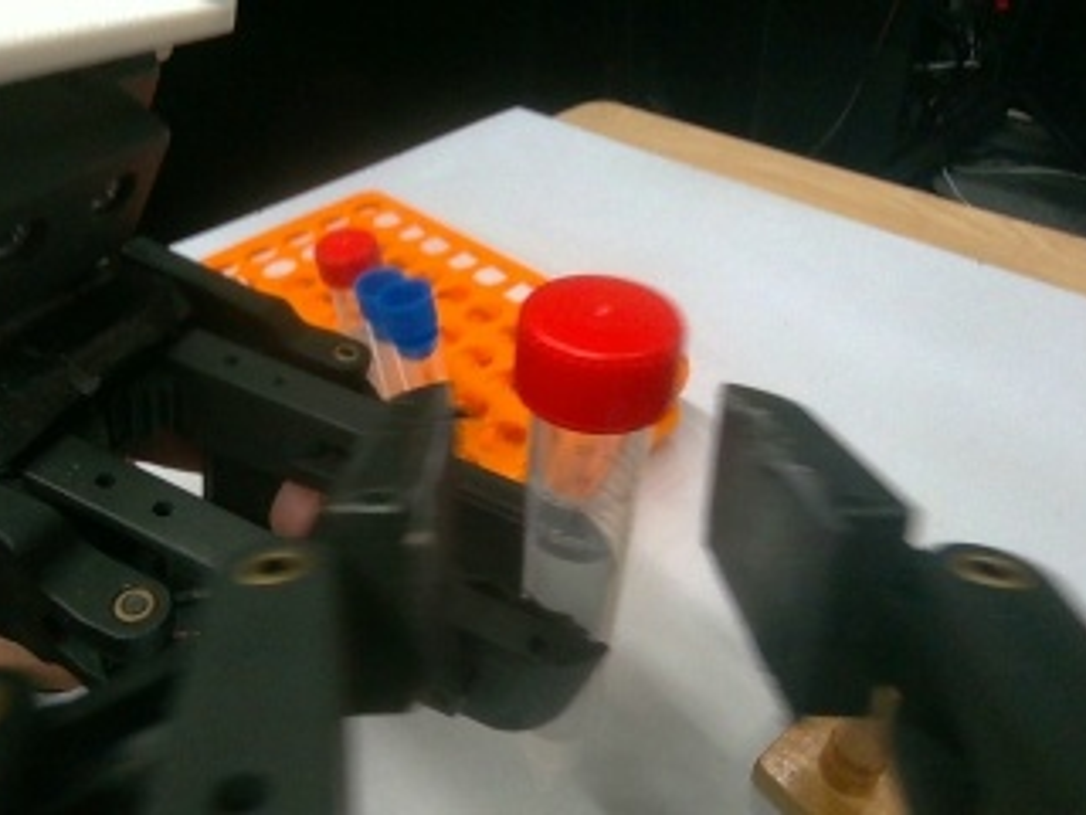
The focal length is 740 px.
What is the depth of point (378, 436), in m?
0.109
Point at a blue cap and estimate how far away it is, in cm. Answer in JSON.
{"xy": [405, 300], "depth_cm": 20.8}
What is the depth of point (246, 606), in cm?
7.7
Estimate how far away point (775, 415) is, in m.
0.114
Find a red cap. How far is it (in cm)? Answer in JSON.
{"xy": [598, 327], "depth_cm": 7.0}
